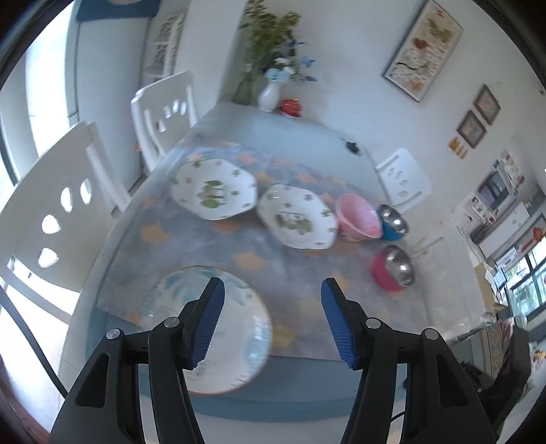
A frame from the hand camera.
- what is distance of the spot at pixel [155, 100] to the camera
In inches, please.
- I'd say 18.1 in.
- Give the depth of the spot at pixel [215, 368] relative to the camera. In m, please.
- I'd estimate 0.237 m.
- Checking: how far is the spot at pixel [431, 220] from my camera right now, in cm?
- Looks like 138.0 cm.
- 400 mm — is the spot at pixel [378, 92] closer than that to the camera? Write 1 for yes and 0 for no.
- 0
